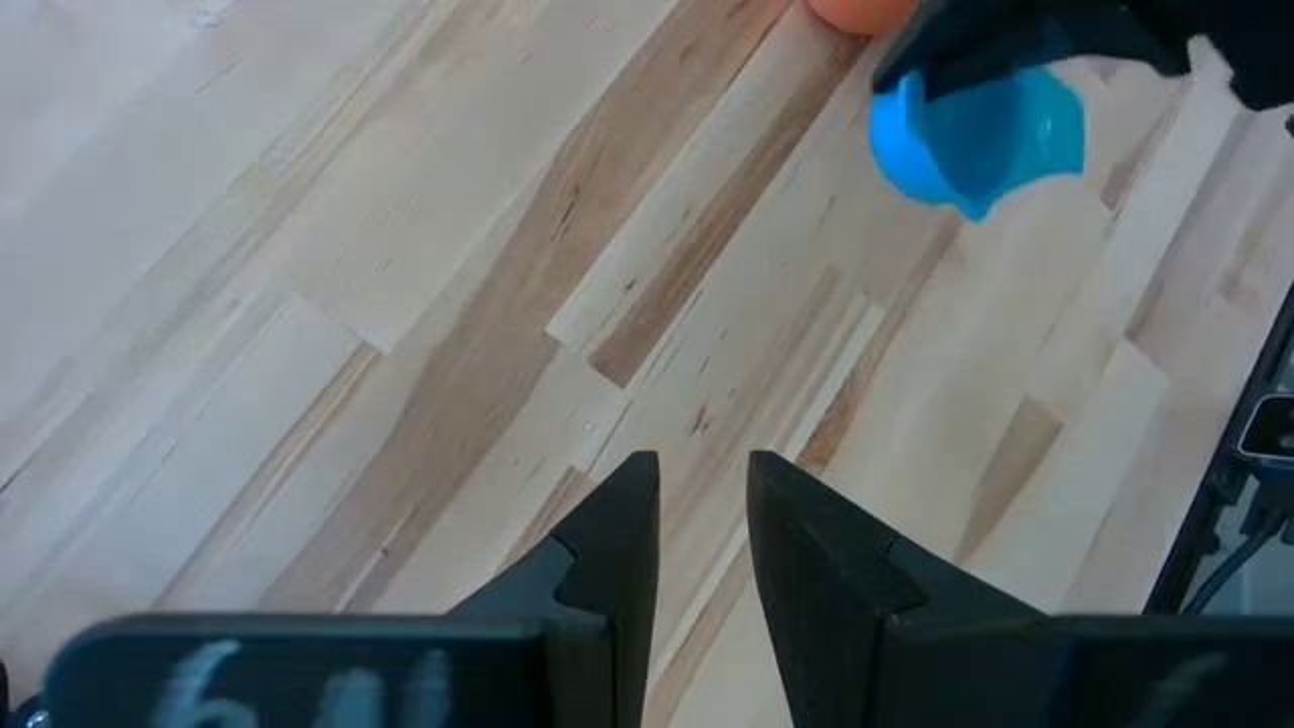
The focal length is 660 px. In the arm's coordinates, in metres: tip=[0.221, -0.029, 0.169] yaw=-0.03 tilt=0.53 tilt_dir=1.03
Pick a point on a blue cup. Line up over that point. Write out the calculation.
Blue cup: at (967, 144)
Going straight down, the gripper lands at: (559, 460)
Gap right in the picture ≈ 0.120 m
Gap up in the picture ≈ 0.107 m
Picture right, in the arm's axes = (cos(yaw), sin(yaw)) = (cos(-0.03), sin(-0.03)) = (1.000, -0.030)
Picture up, in the arm's axes = (-sin(yaw), cos(yaw)) = (0.030, 1.000)
Move = gap right * picture right + gap up * picture up = 0.120 * (1.000, -0.030) + 0.107 * (0.030, 1.000) = (0.123, 0.103) m
New position = tip + move = (0.221, -0.029) + (0.123, 0.103) = (0.344, 0.074) m
Length of the move = sqrt(0.123^2 + 0.103^2) = 0.160 m
Already lined up (within 0.02 m)? 0.160 >= 0.02, so no
